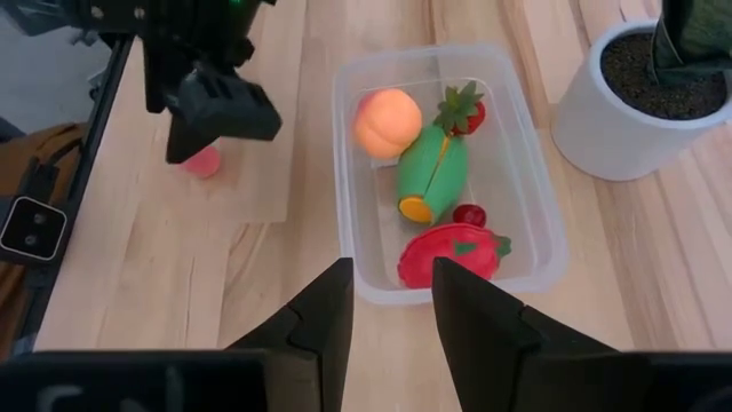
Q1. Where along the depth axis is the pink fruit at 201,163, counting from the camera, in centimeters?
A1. 31.7 centimeters

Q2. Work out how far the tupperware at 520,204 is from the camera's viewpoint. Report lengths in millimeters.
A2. 231 millimeters

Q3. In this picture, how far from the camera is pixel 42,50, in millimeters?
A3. 1540 millimeters

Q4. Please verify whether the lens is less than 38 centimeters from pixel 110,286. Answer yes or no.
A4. yes

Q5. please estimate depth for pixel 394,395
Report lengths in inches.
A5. 9.9 inches

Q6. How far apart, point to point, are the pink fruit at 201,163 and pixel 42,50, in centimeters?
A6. 182.8 centimeters

